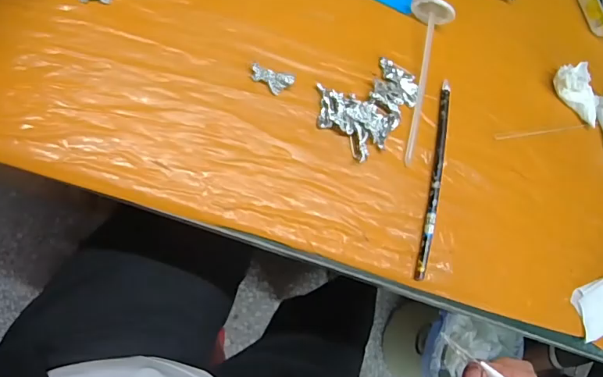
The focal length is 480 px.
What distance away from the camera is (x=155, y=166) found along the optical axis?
315mm

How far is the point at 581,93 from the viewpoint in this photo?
0.456 m

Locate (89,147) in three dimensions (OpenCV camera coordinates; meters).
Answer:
(-0.141, -0.029, 0.301)

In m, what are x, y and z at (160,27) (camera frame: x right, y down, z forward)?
(-0.099, -0.121, 0.332)

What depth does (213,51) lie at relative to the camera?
13.57 inches

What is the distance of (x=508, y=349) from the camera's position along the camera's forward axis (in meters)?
1.003

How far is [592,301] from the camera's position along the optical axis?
42.3 cm

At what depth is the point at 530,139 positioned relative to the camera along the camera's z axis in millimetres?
436

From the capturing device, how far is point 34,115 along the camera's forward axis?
0.955 feet

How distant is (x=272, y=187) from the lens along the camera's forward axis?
13.41 inches

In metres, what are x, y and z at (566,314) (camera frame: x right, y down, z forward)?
(0.281, 0.116, 0.428)

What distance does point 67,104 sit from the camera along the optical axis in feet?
0.986
